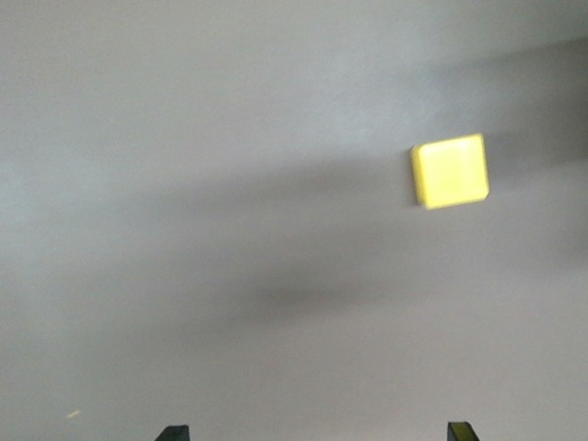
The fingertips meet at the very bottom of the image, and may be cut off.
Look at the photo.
- What's the left/right, up/down, in/out move that gets the jaws onto the block?
- right by 94 millimeters, up by 121 millimeters and forward by 202 millimeters
